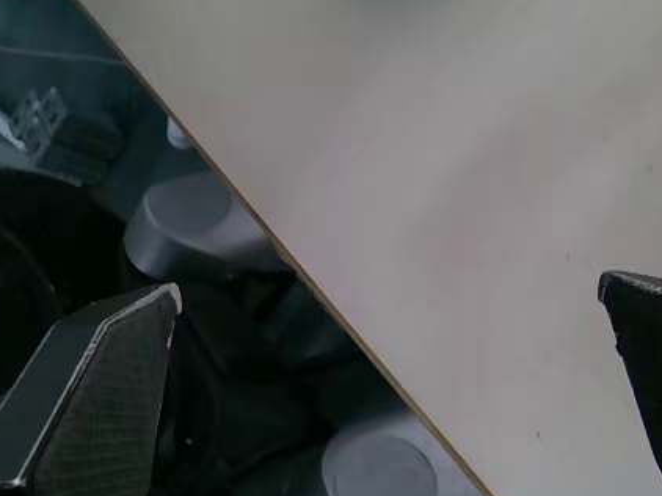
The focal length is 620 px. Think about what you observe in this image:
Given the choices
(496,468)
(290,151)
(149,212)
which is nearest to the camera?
(496,468)

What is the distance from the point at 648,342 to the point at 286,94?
0.214 meters

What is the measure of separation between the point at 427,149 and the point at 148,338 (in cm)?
15.8

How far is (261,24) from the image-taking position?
0.964ft

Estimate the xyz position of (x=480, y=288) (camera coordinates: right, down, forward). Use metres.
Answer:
(0.049, 0.013, 0.202)

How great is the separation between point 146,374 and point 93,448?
0.061 feet

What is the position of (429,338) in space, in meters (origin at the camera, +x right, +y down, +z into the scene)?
(0.033, 0.031, 0.209)

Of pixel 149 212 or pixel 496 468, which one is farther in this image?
pixel 149 212

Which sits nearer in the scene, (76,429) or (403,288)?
(76,429)

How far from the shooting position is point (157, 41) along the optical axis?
1.096 feet

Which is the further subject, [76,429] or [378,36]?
[378,36]

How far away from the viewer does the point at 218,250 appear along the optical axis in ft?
1.507

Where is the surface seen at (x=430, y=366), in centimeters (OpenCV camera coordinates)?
(3.3, 4.0, 20.6)

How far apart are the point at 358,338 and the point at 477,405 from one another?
0.051 m

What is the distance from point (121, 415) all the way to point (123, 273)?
412 millimetres

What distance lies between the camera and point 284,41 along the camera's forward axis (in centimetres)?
28.3

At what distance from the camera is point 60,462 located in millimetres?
63

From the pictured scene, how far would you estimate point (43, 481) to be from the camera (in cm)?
6.0

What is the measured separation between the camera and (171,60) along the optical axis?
324mm

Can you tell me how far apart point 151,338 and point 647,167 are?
0.154 meters

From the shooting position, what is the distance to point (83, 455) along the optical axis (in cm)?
6.8

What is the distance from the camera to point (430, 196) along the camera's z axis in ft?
0.725

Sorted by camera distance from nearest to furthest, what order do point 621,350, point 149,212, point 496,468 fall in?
point 621,350, point 496,468, point 149,212
